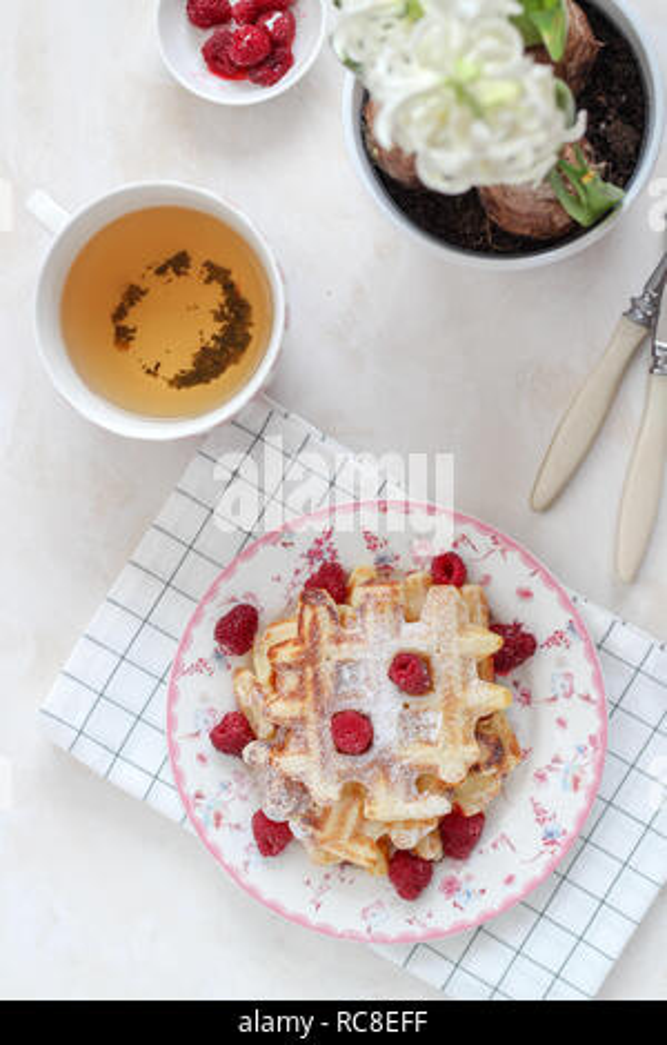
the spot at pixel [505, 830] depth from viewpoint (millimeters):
839
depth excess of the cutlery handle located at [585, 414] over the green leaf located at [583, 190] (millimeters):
132
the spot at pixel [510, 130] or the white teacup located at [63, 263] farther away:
white teacup located at [63, 263]
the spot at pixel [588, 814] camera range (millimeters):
832
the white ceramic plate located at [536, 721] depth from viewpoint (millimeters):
839
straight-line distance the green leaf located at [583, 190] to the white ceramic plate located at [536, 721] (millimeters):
251
